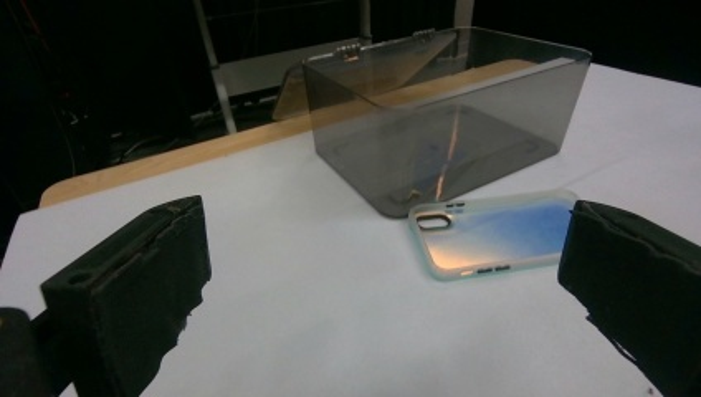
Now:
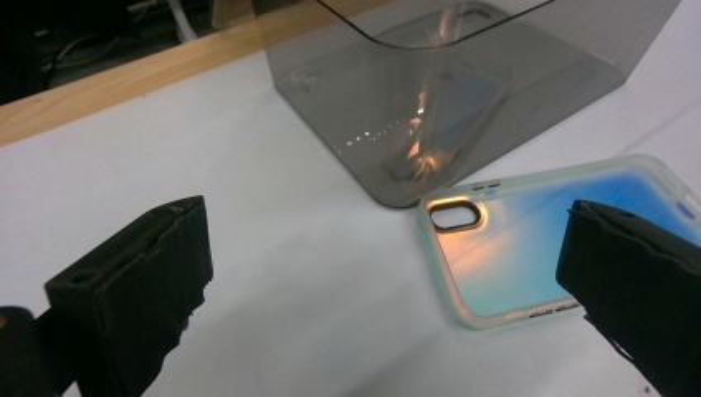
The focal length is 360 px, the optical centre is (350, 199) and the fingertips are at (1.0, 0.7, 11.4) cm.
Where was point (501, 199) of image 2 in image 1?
[466, 214]
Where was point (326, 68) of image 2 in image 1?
[353, 140]
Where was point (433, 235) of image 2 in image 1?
[419, 232]
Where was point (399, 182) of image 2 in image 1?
[397, 204]
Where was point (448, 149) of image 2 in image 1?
[431, 186]
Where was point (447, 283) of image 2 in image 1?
[425, 257]
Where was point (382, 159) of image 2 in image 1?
[387, 191]
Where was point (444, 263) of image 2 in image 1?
[424, 246]
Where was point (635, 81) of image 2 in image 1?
[567, 152]
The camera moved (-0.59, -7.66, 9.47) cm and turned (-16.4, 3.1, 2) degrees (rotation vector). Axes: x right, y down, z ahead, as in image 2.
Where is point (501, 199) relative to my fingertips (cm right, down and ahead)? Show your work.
Same point in image 1: (466, 214)
Lens distortion: small
With the camera's turn undone = (466, 214) rotated by (16.4, -3.1, -2) degrees = (447, 106)
Parallax in y = 106 − 199 = -93 px
Pixels from centre = 106 − 199 = -93 px
Depth = (focal length × move down − pixels from centre × move ahead) ÷ parallax = (360 × (-7.66) − (-93) × 9.47) ÷ (-93) = (-2757.6 − (-880.71)) ÷ (-93) = -1876.89 ÷ (-93) = 20.2 cm
Right of the camera = (x − centre x) × depth ÷ focal length = (501 − 350) × 20.2 ÷ 360 = 8.5 cm
Down from the camera = (y − centre y) × depth ÷ focal length = (199 − 199) × 20.2 ÷ 360 = 0.0 cm
Offset = (right, down, depth) − fingertips = (8.5, 0.0, 20.2) − (1.0, 0.7, 11.4) = (7.5, -0.7, 8.8) cm
Is that point where the fingertips would close? no
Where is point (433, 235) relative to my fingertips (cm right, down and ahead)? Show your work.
Same point in image 1: (419, 232)
Lens distortion: small
With the camera's turn undone = (419, 232) rotated by (16.4, -3.1, -2) degrees = (399, 126)
Parallax in y = 126 − 235 = -109 px
Pixels from centre = 126 − 199 = -73 px
Depth = (focal length × move down − pixels from centre × move ahead) ÷ parallax = (360 × (-7.66) − (-73) × 9.47) ÷ (-109) = (-2757.6 − (-691.31)) ÷ (-109) = -2066.29 ÷ (-109) = 19.0 cm
Right of the camera = (x − centre x) × depth ÷ focal length = (433 − 350) × 19.0 ÷ 360 = 4.4 cm
Down from the camera = (y − centre y) × depth ÷ focal length = (235 − 199) × 19.0 ÷ 360 = 1.9 cm
Offset = (right, down, depth) − fingertips = (4.4, 1.9, 19.0) − (1.0, 0.7, 11.4) = (3.4, 1.2, 7.6) cm
Is that point where the fingertips would close? no
